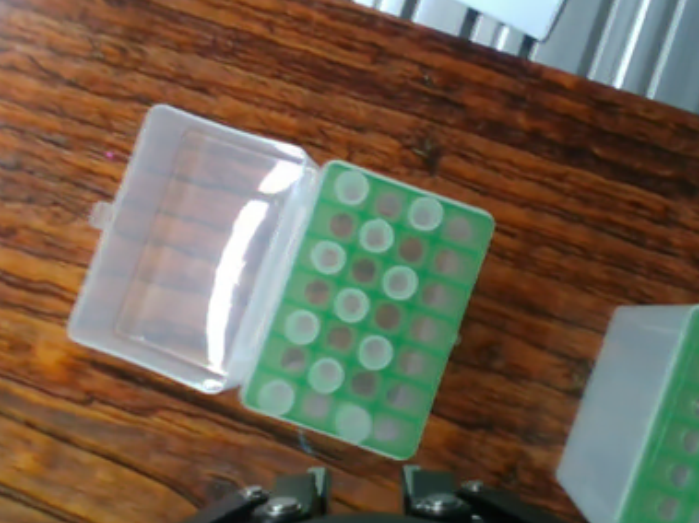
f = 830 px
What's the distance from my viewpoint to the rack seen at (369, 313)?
Around 39.0 cm.
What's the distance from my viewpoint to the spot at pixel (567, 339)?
Around 52.7 cm.
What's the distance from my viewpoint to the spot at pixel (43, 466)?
Around 52.9 cm.
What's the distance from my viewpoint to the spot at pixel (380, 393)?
Around 39.1 cm.
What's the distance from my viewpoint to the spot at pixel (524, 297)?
Around 52.8 cm.
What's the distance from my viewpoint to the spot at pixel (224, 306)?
Around 50.1 cm.
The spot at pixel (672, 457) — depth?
I'd say 39.4 cm.
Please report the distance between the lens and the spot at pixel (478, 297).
The depth is 52.9 cm.
